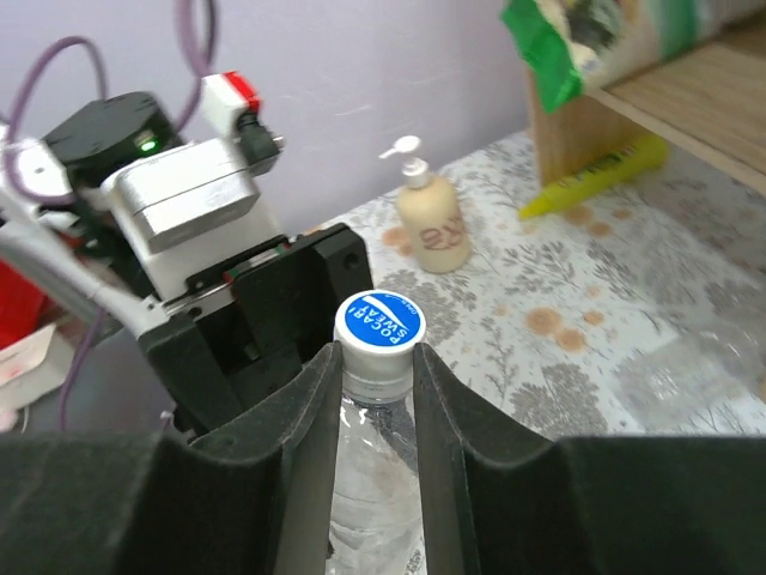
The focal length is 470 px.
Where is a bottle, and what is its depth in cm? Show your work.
Pixel: (426, 203)
Endpoints: (399, 213), (457, 194)
Size in pixels = √((457 − 399)² + (213 − 194)²) = 61 px
Physical size ≈ 7.5 cm
Distance = focal length × physical size / size in pixels = 470 × 7.5 / 61 = 57.8 cm
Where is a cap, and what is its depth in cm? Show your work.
Pixel: (378, 322)
Endpoints: (362, 397), (388, 291)
Size in pixels = √((388 − 362)² + (397 − 291)²) = 109 px
Physical size ≈ 3.6 cm
Distance = focal length × physical size / size in pixels = 470 × 3.6 / 109 = 15.5 cm
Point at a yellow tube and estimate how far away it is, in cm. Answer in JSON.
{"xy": [644, 155], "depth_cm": 62.2}
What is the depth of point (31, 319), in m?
0.855
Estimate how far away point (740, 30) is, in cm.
42.0
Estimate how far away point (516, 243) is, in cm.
63.9
